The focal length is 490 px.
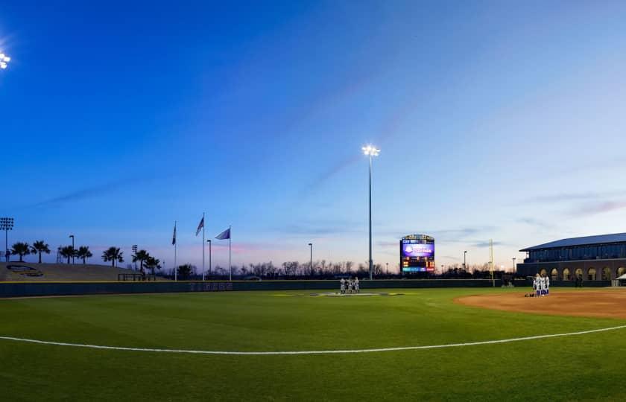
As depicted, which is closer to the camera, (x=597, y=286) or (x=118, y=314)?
(x=118, y=314)

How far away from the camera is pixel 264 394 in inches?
275

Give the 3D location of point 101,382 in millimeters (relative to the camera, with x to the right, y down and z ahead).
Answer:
(-3331, 2861, 7789)

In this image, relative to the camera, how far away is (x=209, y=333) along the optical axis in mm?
14141

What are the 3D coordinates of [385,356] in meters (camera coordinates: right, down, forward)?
(1.48, 3.16, 10.05)

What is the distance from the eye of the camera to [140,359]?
9711 mm

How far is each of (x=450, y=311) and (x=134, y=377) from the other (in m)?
17.2

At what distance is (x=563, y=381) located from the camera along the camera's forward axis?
762 cm

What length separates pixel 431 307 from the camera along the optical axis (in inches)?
1014

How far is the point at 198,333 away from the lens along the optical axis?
13945 mm

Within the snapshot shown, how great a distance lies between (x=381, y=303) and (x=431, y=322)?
40.0 ft

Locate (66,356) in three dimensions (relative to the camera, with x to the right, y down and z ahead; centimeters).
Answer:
(-512, 323, 1027)

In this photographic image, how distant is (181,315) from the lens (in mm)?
20469

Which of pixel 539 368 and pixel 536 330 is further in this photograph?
pixel 536 330

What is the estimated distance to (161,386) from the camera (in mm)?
7504

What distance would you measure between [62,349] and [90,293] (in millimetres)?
36432

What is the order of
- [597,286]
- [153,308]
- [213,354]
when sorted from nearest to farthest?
[213,354] → [153,308] → [597,286]

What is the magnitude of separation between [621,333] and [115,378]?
12936 millimetres

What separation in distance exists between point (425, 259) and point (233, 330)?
220ft

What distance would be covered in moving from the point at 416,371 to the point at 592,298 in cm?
3064

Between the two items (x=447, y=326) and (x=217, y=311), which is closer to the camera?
(x=447, y=326)

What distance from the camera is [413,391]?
7109 mm

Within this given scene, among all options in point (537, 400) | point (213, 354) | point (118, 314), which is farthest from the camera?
point (118, 314)
